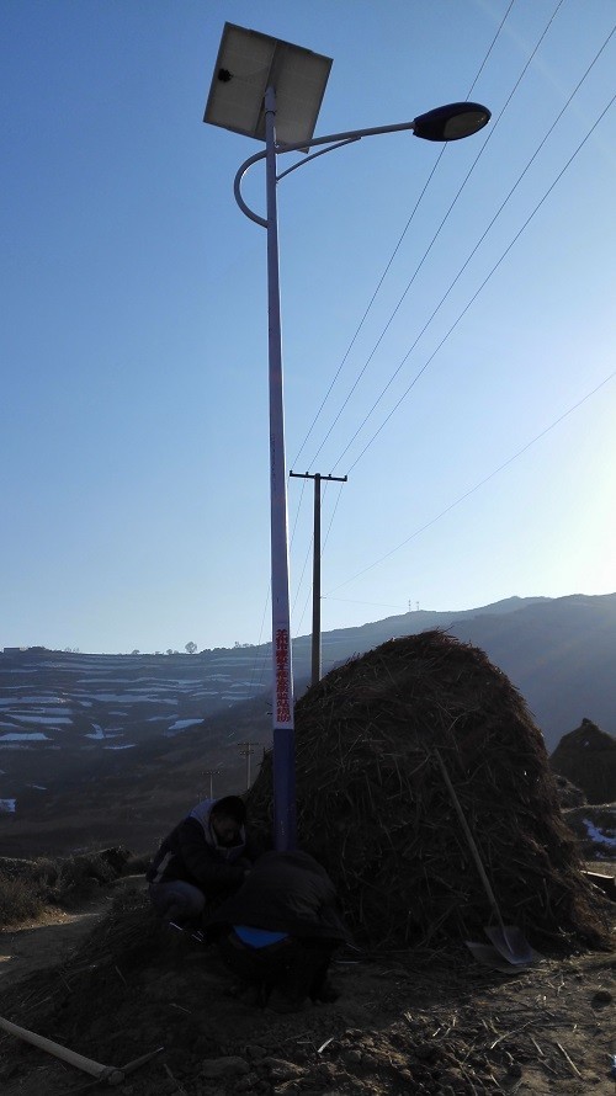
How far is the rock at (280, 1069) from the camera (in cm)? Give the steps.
Edge pixels: (261, 1063), (304, 1073)
Actual size: about 21.6 cm
Apparent size = sqrt((304 - 261)^2 + (1073 - 1063)^2) = 44 px
Focal length: about 800 px
Distance from the camera = focal length * actual size / apparent size = 800 * 21.6 / 44 = 392.7 cm
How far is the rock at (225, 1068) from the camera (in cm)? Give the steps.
Edge pixels: (201, 1071), (249, 1065)
Actual size: about 24.2 cm
Apparent size = sqrt((249 - 201)^2 + (1071 - 1065)^2) = 48 px
Distance from the camera = focal length * actual size / apparent size = 800 * 24.2 / 48 = 403.3 cm
